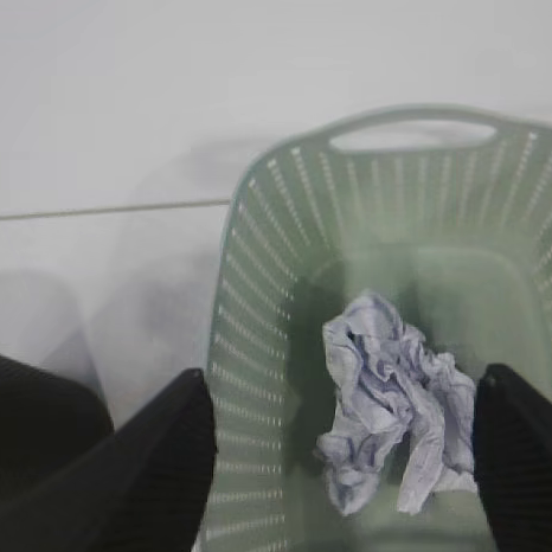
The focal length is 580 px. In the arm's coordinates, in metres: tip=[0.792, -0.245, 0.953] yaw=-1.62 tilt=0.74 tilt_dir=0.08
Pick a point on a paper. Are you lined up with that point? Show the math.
Paper: pixel (392, 404)
Spot straight below the gripper: (368, 413)
Error right in the picture ~ 0.010 m
Error up in the picture ~ 0.004 m
Picture right, in the arm's axes = (cos(yaw), sin(yaw)) = (cos(-1.62), sin(-1.62)) = (-0.049, -0.999)
Picture up, in the arm's axes = (-sin(yaw), cos(yaw)) = (0.999, -0.049)
Move = error right * picture right + error up * picture up = 0.010 * (-0.049, -0.999) + 0.004 * (0.999, -0.049) = (0.004, -0.010) m
New position = tip + move = (0.792, -0.245) + (0.004, -0.010) = (0.796, -0.255) m
Distance to move = sqrt(0.004**2 + (-0.010)**2) = 0.011 m
Lined up (within 0.02 m)? 0.011 < 0.02, so yes
